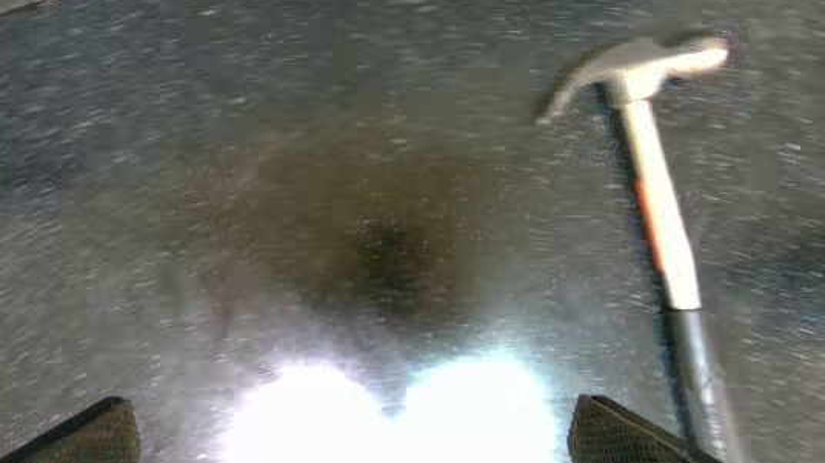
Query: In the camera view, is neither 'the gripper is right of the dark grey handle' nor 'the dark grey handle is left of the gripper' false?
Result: no
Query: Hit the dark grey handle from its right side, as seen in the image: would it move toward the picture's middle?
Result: yes
